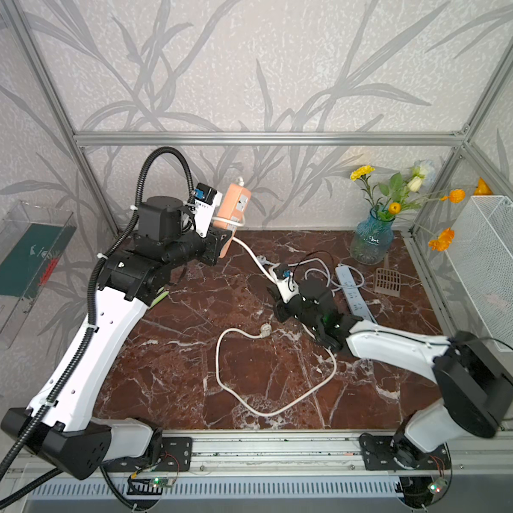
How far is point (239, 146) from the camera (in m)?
1.009
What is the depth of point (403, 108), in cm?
91.9
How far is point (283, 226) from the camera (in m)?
1.270
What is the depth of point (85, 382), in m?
0.399
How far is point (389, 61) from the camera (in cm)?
82.4
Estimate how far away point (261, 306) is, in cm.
101.5
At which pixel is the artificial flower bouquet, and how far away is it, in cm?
(389, 200), 102.3 cm
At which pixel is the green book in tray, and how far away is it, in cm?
(24, 271), 68.1 cm
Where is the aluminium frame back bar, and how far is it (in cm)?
(207, 139), 136.8 cm
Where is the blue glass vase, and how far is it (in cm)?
(371, 241), 104.8 cm
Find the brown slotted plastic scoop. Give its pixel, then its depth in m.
(387, 281), 1.051 m
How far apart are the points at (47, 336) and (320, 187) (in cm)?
97.7
